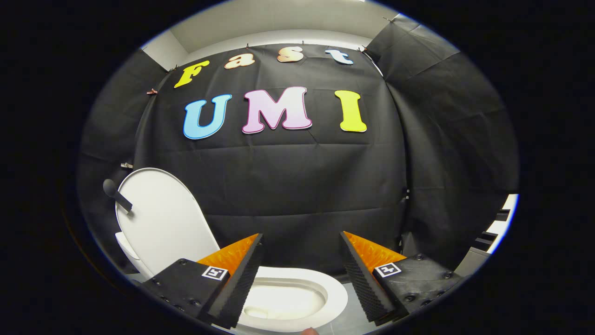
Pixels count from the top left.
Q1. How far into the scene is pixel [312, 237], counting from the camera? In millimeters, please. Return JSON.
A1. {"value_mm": 719}

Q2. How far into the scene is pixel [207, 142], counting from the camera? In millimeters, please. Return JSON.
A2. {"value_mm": 678}

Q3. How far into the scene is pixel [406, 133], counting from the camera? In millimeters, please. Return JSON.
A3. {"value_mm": 795}

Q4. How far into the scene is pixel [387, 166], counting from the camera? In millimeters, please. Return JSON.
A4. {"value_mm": 793}

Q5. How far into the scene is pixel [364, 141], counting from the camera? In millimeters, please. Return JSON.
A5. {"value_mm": 784}

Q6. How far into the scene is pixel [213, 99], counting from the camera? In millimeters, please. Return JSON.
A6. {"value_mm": 684}

